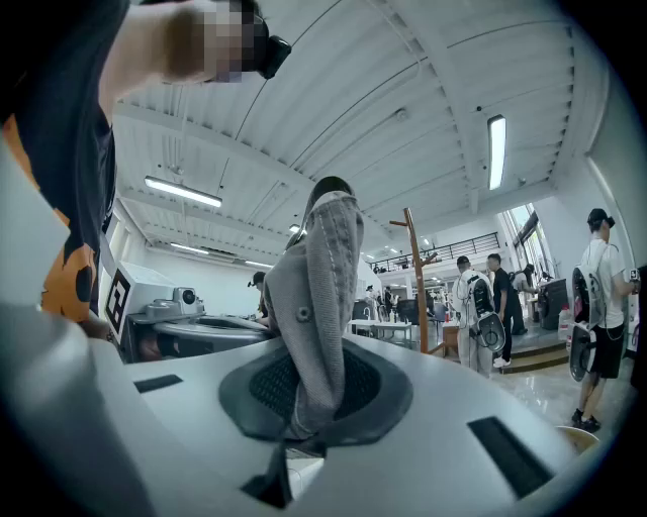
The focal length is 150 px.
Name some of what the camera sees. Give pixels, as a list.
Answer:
- coat rack (419, 285)

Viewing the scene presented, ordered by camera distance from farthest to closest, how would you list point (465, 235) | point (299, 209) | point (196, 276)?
point (465, 235) > point (196, 276) > point (299, 209)

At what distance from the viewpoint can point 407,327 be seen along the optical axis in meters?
2.594

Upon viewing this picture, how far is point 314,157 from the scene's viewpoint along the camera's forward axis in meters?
1.659

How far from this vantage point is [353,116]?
45.64 inches

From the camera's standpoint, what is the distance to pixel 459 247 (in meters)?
5.994

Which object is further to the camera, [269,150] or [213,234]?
[213,234]

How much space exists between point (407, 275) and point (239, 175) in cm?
680.6

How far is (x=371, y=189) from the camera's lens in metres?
2.191

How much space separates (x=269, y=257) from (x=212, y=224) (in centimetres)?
213.3

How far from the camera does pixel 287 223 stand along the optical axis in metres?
3.255

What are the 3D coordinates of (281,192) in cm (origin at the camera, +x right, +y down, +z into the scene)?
(-67.7, -100.1, 225.7)

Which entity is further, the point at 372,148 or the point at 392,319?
the point at 392,319

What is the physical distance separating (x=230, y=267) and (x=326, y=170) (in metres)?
4.683

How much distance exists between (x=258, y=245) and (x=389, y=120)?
4.429 meters

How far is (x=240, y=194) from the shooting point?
7.377 ft

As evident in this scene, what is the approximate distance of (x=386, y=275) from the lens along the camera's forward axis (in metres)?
6.075

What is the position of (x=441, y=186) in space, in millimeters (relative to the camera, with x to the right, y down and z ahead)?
(1850, -1104, 1951)
